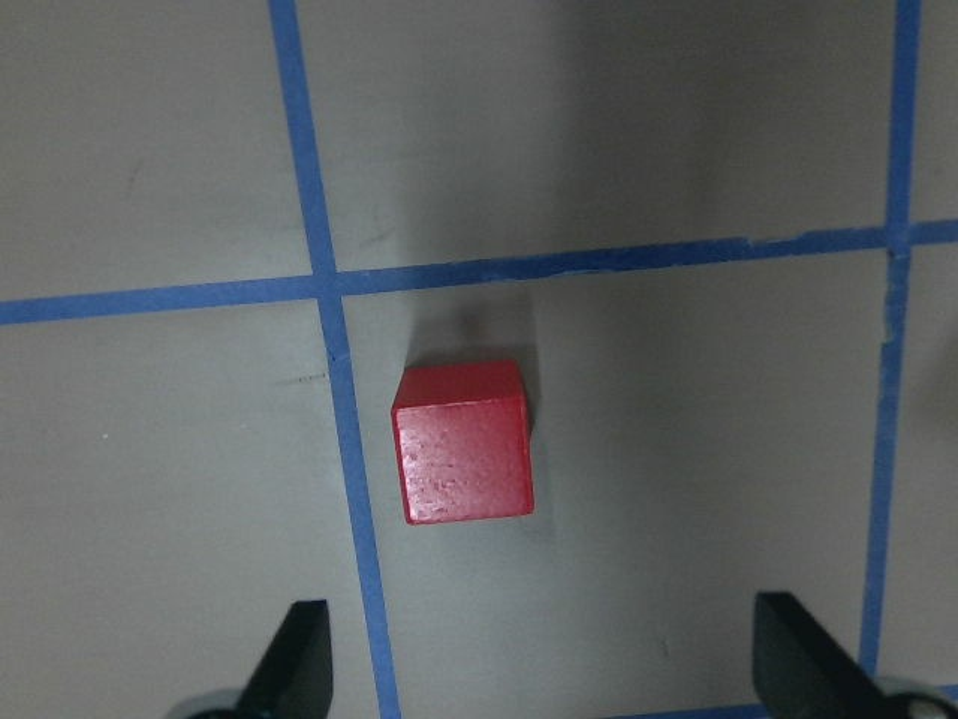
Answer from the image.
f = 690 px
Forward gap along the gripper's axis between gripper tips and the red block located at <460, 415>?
Approx. 6.3 centimetres.
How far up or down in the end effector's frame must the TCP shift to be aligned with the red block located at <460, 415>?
Go 3.4 centimetres up.
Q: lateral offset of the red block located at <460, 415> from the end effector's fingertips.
Maybe 2.0 centimetres to the left.
